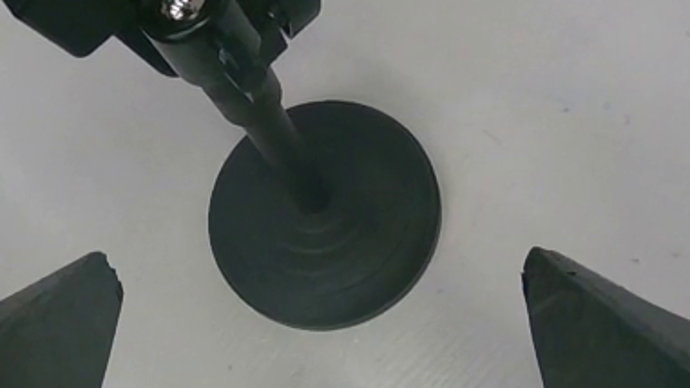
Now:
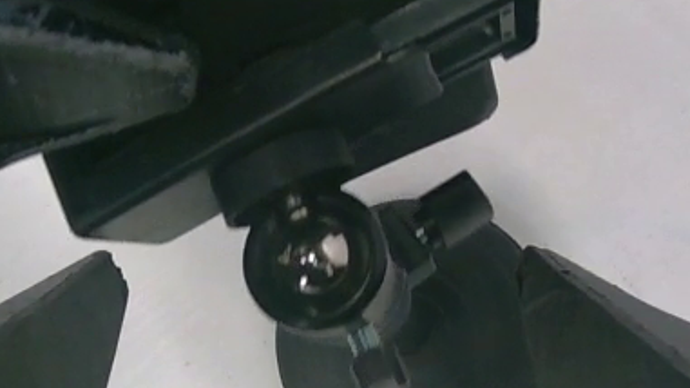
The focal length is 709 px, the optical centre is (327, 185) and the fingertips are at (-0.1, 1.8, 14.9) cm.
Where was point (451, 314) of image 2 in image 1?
[345, 179]
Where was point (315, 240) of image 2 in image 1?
out of view
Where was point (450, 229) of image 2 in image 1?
[296, 19]
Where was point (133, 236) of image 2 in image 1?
[56, 32]
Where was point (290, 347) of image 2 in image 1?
[222, 233]
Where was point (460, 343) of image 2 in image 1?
[359, 196]
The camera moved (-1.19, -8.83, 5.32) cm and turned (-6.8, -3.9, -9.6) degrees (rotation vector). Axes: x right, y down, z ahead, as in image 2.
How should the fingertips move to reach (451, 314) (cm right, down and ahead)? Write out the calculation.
Same point in image 1: (345, 179)
Lens distortion: small
Without the rotation = (345, 179) rotated by (6.8, 3.9, 9.6) degrees = (401, 102)
Parallax in y = 102 − 314 = -212 px
Pixels from centre = 102 − 185 = -83 px
Depth = (focal length × move down − pixels from centre × move ahead) / parallax = (709 × (-8.83) − (-83) × 5.32) / (-212) = (-6260.47 − (-441.56)) / (-212) = -5818.91 / (-212) = 27.4 cm
Right of the camera = (x − centre x) × depth / focal length = (451 − 327) × 27.4 / 709 = 4.8 cm
Down from the camera = (y − centre y) × depth / focal length = (314 − 185) × 27.4 / 709 = 5.0 cm
Offset = (right, down, depth) − fingertips = (4.8, 5.0, 27.4) − (-0.1, 1.8, 14.9) = (4.9, 3.2, 12.5) cm
Between the fingers? no
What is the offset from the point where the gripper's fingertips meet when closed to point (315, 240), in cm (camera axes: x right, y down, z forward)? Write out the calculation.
Same point in image 1: out of view, so can't triangulate
Depth by eye ≈ 12.7 cm
Right of the camera = (x − centre x) × depth / focal length = (315 − 327) × 12.7 / 709 = -0.2 cm
Down from the camera = (y − centre y) × depth / focal length = (240 − 185) × 12.7 / 709 = 1.0 cm
Offset = (right, down, depth) − fingertips = (-0.2, 1.0, 12.7) − (-0.1, 1.8, 14.9) = (-0.1, -0.8, -2.2) cm
Between the fingers? no
